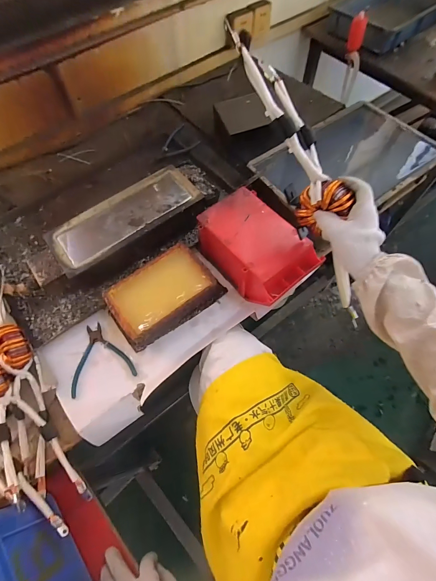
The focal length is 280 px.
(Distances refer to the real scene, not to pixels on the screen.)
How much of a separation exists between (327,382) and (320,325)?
0.941ft

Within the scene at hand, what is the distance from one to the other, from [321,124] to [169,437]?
1.226 m

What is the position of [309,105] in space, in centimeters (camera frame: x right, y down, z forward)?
(31.8, -64.6, 98.7)

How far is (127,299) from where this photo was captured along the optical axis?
0.567 m

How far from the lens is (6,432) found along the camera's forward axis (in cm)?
50.2

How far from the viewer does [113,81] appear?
36.07 inches

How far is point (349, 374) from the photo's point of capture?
54.78 inches

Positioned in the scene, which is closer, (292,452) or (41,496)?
(292,452)

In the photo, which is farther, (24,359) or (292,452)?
(24,359)

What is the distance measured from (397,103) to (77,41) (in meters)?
1.705

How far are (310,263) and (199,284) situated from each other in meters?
0.233

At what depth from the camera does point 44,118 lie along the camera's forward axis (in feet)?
2.799

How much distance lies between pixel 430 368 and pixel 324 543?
9.38 inches

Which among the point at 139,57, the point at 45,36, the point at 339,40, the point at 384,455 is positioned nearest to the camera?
the point at 384,455

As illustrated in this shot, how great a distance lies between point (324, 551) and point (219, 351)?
332 mm

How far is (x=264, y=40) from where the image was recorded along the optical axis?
111.3 cm

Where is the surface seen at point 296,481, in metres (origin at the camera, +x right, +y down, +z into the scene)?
(0.113, 0.276, 0.409)

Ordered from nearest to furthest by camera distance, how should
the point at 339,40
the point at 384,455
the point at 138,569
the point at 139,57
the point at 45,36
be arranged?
the point at 384,455 < the point at 138,569 < the point at 45,36 < the point at 139,57 < the point at 339,40

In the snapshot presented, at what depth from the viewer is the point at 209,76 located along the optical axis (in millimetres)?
1021

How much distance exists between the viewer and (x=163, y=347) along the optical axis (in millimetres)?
589

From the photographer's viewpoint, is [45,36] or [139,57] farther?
[139,57]

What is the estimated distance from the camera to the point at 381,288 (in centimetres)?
38.8

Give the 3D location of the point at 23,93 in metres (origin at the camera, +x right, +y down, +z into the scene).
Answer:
(-0.544, -0.550, 0.791)
